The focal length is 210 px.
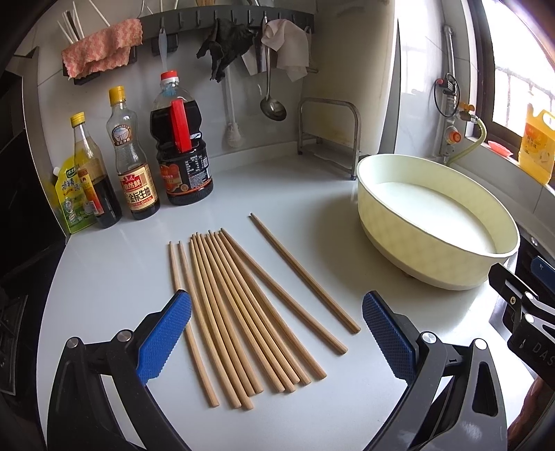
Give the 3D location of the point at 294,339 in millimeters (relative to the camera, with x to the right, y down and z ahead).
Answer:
(15, 98, 176)

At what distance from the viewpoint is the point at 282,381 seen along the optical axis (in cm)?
14.4

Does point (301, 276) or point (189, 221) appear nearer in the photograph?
point (301, 276)

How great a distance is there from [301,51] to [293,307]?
1.667 ft

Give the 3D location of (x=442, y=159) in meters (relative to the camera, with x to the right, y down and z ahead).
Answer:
(0.519, -0.228, 0.491)

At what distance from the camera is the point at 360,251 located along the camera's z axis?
0.876 feet

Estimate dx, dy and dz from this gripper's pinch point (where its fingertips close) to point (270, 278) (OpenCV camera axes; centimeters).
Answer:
(-0.8, 1.8, 10.4)

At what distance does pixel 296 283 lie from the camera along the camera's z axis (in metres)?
0.234

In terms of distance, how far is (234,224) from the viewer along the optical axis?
0.328 metres

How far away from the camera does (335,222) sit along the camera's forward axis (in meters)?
0.321

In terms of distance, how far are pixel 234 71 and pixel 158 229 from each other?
39.5 centimetres

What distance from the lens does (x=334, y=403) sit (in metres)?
0.127

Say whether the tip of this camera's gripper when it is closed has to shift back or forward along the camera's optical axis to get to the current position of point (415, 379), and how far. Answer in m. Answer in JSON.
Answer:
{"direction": "back", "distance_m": 0.087}

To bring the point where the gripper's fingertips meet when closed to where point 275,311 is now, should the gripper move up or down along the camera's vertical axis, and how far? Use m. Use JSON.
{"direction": "down", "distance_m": 0.044}

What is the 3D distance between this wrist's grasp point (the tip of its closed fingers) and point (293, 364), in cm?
8.4

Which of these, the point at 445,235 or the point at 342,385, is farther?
the point at 445,235

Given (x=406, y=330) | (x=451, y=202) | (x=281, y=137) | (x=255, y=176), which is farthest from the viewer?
(x=281, y=137)

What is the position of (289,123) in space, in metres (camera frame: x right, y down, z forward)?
(0.033, -0.300, 0.537)

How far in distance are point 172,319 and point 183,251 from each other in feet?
0.684

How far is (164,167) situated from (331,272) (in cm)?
33.2

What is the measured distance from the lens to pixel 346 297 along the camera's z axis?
0.213m

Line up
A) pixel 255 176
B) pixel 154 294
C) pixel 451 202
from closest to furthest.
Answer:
pixel 154 294, pixel 451 202, pixel 255 176

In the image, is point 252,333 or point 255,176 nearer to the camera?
point 252,333

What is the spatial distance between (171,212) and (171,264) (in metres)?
0.146

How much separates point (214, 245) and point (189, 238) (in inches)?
2.14

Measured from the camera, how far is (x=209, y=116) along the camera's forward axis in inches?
17.08

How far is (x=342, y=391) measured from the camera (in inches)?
5.32
